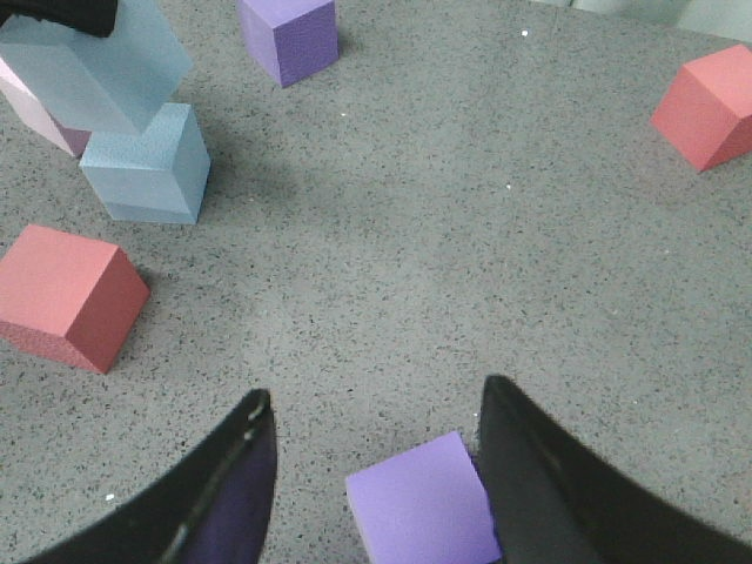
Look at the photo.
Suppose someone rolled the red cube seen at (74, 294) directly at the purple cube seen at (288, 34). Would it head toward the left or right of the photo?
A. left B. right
B.

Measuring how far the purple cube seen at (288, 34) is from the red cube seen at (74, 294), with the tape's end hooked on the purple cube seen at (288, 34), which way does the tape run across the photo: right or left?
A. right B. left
B.

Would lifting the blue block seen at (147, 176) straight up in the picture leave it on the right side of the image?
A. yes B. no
B.

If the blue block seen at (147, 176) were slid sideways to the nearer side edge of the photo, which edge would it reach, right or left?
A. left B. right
A.

